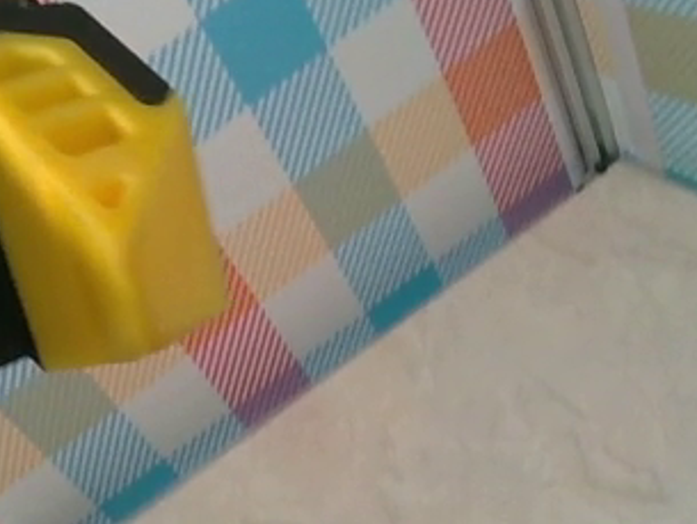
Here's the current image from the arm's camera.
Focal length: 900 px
Prompt: How far do you reckon the surface at (508, 461) is from the surface at (321, 85), in metres?
Response: 0.367 metres

Prompt: From this vantage point, how far off is the surface at (508, 461), in metres?
Response: 0.723 metres

Prompt: depth from camera for the surface at (670, 33)
Give it in metres.
Response: 0.806 metres

Prompt: Compute the depth of the surface at (321, 85) in camera coordinates. Give it in metres.
Response: 0.835 metres

